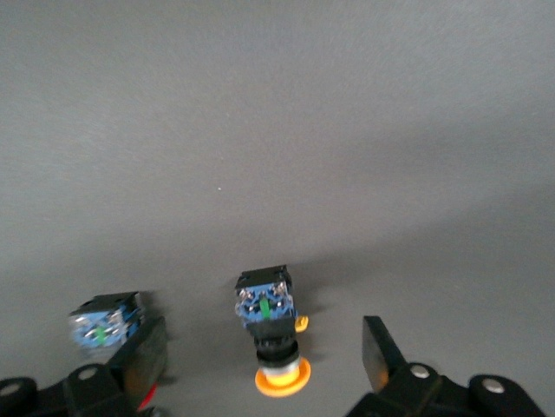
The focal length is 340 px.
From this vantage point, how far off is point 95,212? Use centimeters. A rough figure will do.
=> 23 centimeters
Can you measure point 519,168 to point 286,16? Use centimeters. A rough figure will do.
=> 18 centimeters
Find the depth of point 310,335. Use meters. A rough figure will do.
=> 0.25 meters
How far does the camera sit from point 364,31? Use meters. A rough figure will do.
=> 0.20 meters
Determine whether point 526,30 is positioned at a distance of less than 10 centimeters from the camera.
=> no
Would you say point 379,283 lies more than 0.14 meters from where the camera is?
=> yes
